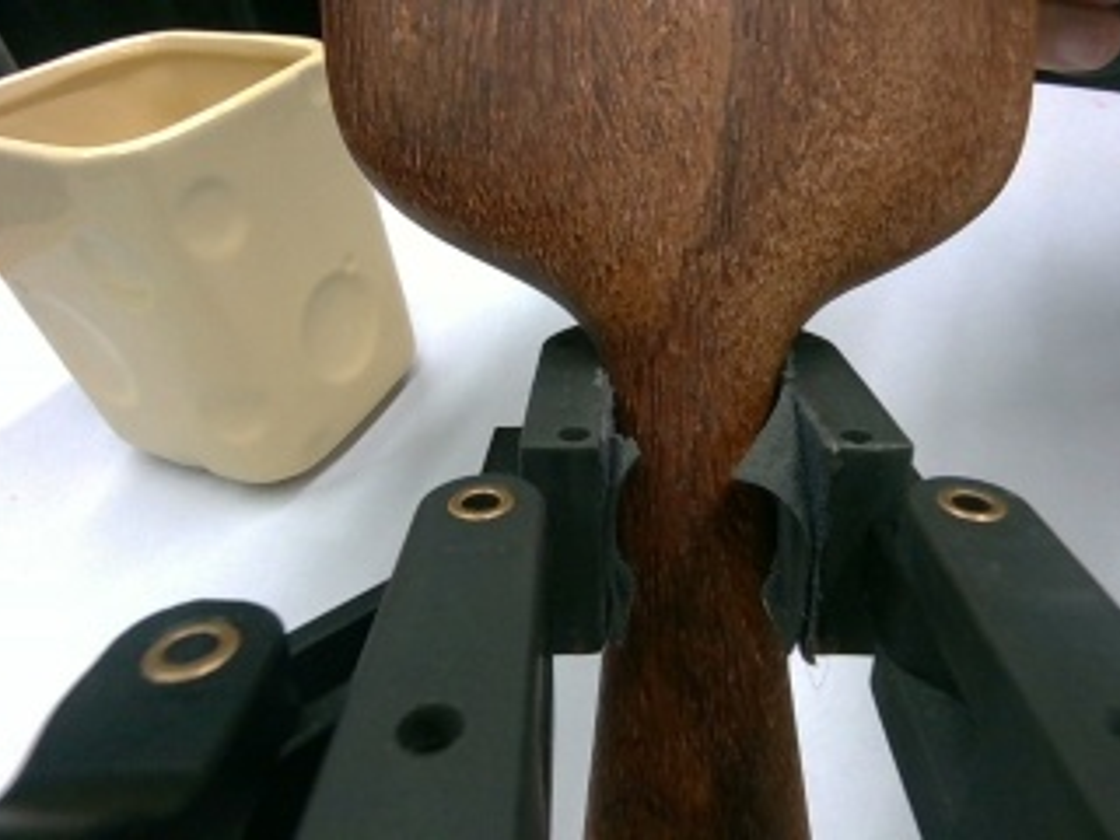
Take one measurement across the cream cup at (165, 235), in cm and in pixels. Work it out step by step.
Physical span: about 13.4 cm
Edge pixels: (98, 47), (254, 485)
Apparent span = sqrt((254 - 98)^2 + (485 - 47)^2) = 465 px
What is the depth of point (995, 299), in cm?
29.3
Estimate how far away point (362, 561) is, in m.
0.215
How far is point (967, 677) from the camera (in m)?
0.061
